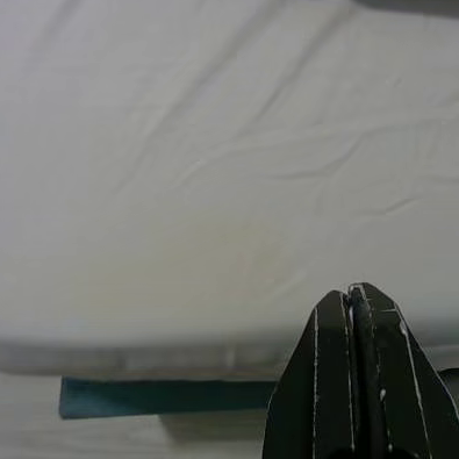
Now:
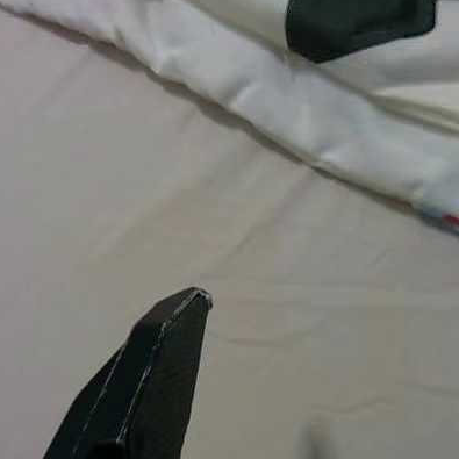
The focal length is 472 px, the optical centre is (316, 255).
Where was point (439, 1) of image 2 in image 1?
out of view
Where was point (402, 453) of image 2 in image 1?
out of view
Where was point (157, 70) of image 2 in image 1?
out of view
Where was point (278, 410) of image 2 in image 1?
[352, 221]
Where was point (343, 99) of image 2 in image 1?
out of view
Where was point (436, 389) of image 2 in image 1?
out of view
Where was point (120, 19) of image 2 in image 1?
out of view
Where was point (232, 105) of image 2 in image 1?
out of view
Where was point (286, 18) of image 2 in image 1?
out of view
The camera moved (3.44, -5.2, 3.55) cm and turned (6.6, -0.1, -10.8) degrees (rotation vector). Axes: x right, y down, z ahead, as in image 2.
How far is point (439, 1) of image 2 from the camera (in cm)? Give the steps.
Match in image 1: out of view, so can't triangulate
Depth ≈ 20.4 cm
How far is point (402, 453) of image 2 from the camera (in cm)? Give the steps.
Match in image 1: out of view, so can't triangulate
Depth ≈ 19.0 cm
